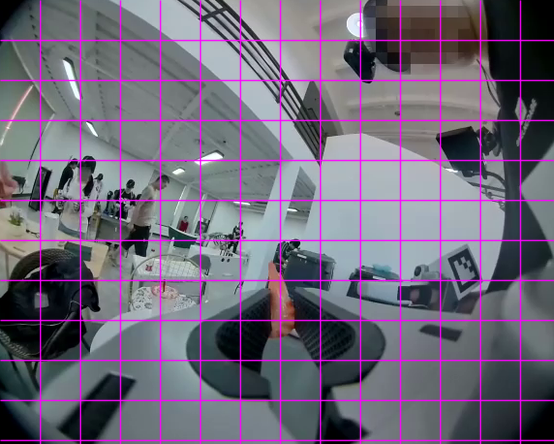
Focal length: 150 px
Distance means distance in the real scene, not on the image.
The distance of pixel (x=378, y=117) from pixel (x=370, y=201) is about 11.1 feet.
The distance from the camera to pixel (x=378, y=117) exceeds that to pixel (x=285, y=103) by 4.5 feet.
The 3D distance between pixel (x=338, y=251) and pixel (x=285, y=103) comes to 8.5 feet.
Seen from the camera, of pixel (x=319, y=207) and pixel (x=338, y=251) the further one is pixel (x=319, y=207).
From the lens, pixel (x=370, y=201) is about 7.2 feet away.
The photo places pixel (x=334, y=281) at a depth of 7.2 feet.
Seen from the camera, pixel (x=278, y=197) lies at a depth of 6.6 feet.
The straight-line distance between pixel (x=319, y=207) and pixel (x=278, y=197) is 3.3 feet.
